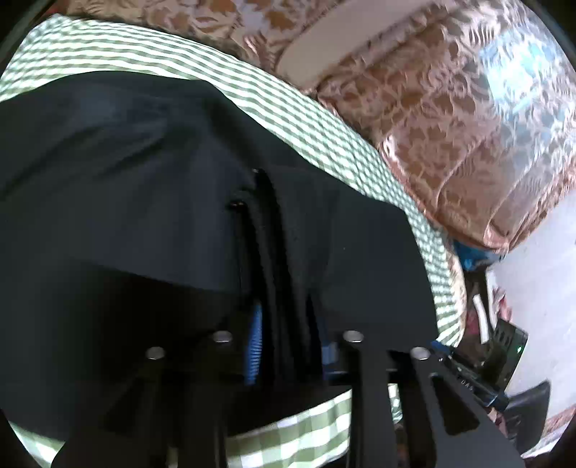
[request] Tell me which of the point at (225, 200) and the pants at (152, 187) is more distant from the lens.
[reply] The point at (225, 200)
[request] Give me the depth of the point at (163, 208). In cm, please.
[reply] 10.7 cm
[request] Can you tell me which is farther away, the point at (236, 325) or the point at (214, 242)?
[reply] The point at (214, 242)
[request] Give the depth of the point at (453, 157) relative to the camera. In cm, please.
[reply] 41.6 cm
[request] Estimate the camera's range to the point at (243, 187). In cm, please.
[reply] 14.3 cm
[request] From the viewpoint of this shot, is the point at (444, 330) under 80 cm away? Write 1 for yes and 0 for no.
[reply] 1
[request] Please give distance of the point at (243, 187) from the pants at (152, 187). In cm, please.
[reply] 6.0 cm
